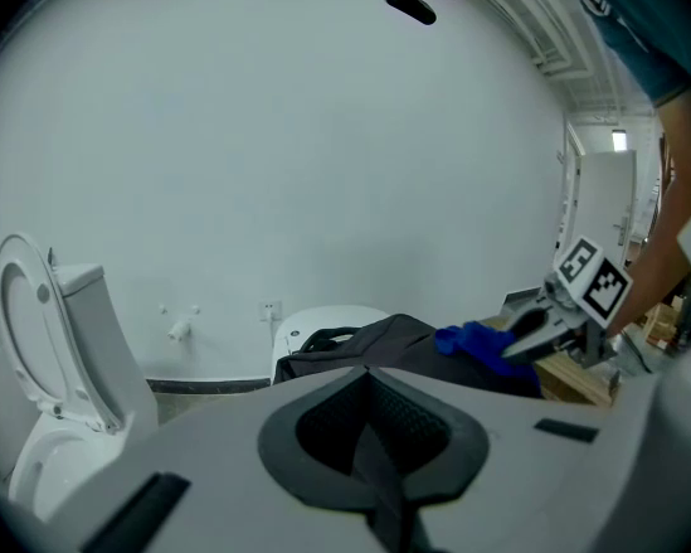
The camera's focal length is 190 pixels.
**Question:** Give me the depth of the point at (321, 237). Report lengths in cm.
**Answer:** 69.0 centimetres

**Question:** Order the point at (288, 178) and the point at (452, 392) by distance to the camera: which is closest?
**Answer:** The point at (452, 392)

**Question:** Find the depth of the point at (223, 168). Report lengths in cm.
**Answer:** 52.4 centimetres

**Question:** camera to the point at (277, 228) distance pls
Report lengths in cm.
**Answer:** 63.6 centimetres

